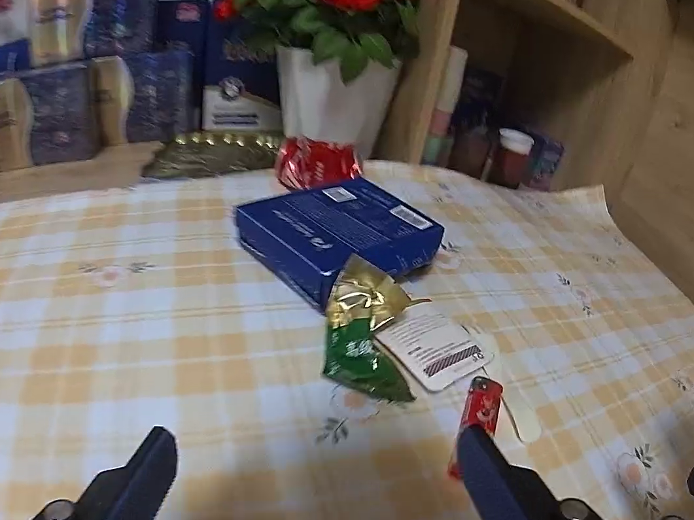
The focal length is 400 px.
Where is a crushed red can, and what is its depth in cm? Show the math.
Pixel: (313, 162)
Edges: (275, 165), (358, 158)
Size in the image = sqrt((358 - 275)**2 + (165 - 158)**2) = 83 px
Real size ~ 9.4 cm
Depth = focal length * real size / size in the image = 400 * 9.4 / 83 = 45.3 cm
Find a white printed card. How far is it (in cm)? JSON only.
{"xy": [439, 352], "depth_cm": 26.7}
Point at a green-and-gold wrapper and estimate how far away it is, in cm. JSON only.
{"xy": [363, 334], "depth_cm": 25.1}
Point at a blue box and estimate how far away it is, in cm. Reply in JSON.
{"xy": [340, 229], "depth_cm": 31.7}
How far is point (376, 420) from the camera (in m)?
0.237
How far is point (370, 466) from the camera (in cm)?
21.3
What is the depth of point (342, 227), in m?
0.322
